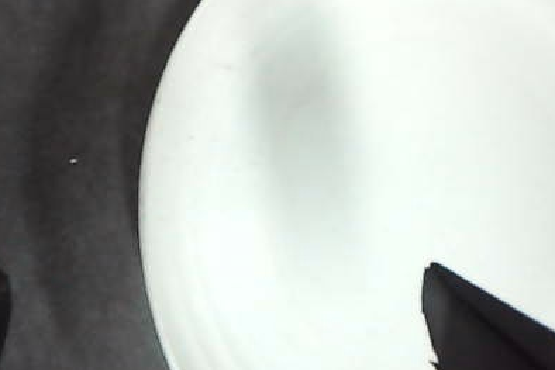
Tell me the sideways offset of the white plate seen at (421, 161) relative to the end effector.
Right: 6.8 cm
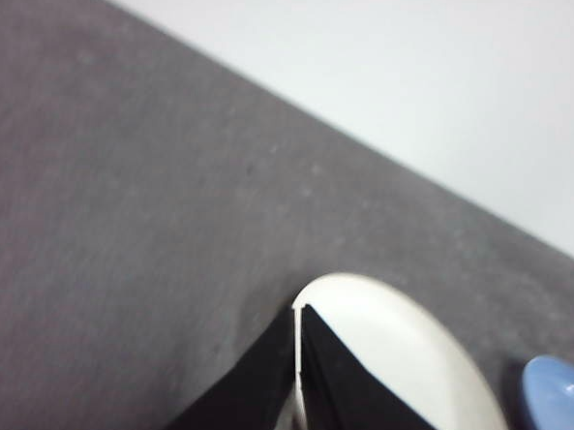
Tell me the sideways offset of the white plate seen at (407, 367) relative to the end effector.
Right: 9.4 cm
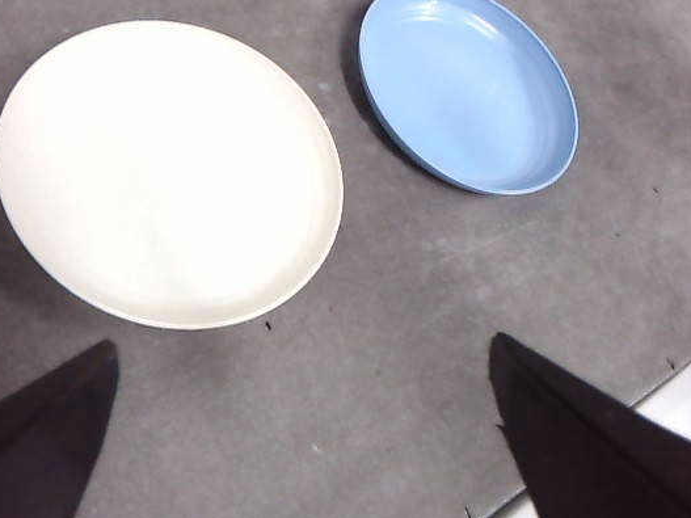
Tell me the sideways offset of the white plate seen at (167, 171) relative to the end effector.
Left: 8.8 cm
